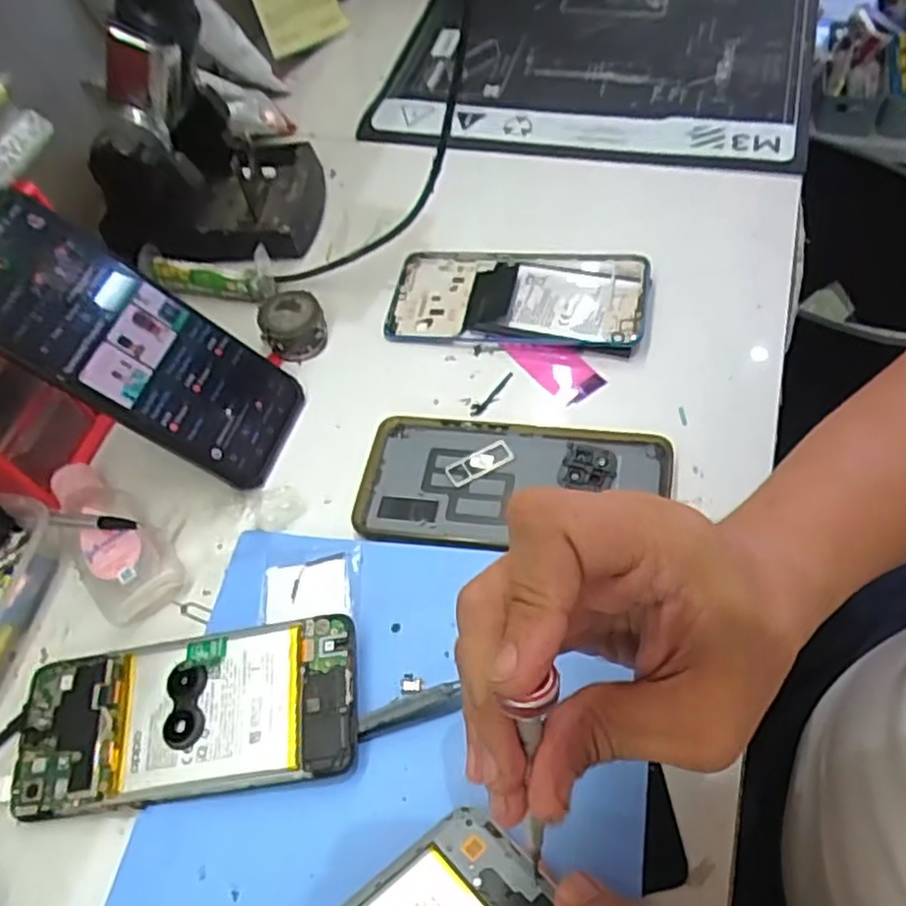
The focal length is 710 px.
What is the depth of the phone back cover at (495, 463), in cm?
38.7
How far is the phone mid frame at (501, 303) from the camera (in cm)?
45.4
